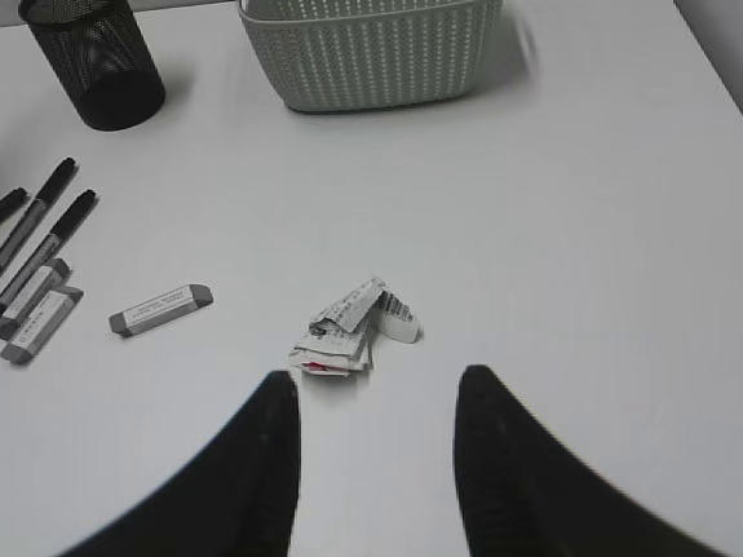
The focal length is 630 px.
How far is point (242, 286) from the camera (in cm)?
40.8
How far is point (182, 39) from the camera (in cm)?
60.0
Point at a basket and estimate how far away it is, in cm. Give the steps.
Pixel: (332, 54)
Opposite edges: (257, 56), (482, 56)
Size in pixels = 482 - 257 = 225 px
Physical size ≈ 16.6 cm
Depth = focal length · physical size / size in pixels = 630 · 16.6 / 225 = 46.5 cm
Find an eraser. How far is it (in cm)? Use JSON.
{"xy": [185, 300], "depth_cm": 39.3}
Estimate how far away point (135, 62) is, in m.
0.50
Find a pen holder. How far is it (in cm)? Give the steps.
Pixel: (91, 39)
Opposite edges: (58, 76), (137, 28)
Size in pixels = √((137 - 58)² + (76 - 28)²) = 92 px
Physical size ≈ 7.1 cm
Depth = focal length · physical size / size in pixels = 630 · 7.1 / 92 = 48.6 cm
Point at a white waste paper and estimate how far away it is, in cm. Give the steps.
Pixel: (332, 348)
Opposite edges: (299, 366), (403, 303)
Size in pixels = √((403 - 299)² + (366 - 303)²) = 122 px
Physical size ≈ 6.9 cm
Depth = focal length · physical size / size in pixels = 630 · 6.9 / 122 = 35.6 cm
